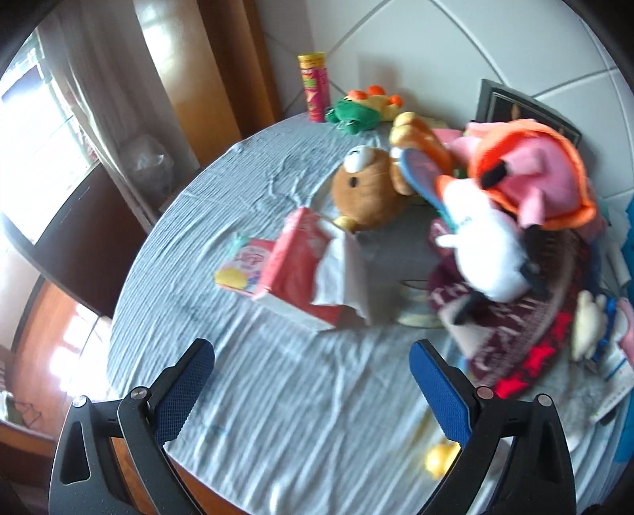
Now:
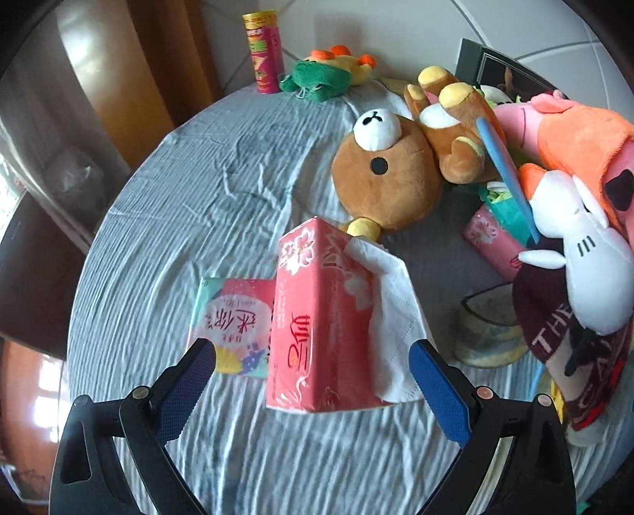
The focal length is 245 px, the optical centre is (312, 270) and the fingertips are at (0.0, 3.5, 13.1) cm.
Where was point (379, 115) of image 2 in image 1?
[358, 150]
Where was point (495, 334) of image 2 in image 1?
[413, 296]
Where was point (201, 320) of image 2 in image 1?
[233, 256]
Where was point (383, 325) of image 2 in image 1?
[322, 265]
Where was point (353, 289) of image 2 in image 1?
[313, 245]
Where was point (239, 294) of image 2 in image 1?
[258, 246]
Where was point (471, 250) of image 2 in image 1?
[431, 250]
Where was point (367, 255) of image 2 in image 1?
[326, 227]
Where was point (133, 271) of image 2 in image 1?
[195, 232]
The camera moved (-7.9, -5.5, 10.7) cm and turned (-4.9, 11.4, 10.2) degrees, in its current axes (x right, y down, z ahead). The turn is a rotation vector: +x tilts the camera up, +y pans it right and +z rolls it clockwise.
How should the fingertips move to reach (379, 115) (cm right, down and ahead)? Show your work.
Match in image 1: (358, 150)
Lens distortion: too large to triangulate
Depth by eye ~ 16.0 cm
Right of the camera ~ 5.3 cm
Down from the camera ~ -12.2 cm
From the fingertips = (right, down, depth) - fingertips = (5.3, -12.2, 16.0) - (0.0, 3.5, 13.1) = (5.3, -15.7, 2.9) cm
If I closed now, would that point be between the fingertips? no
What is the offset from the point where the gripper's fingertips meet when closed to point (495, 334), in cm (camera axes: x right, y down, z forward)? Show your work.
Match in image 1: (413, 296)
Lens distortion: too large to triangulate
Depth by eye ~ 13.9 cm
Right of the camera ~ 13.5 cm
Down from the camera ~ 4.8 cm
From the fingertips = (right, down, depth) - fingertips = (13.5, 4.8, 13.9) - (0.0, 3.5, 13.1) = (13.5, 1.3, 0.8) cm
If I closed now, would that point be between the fingertips? no
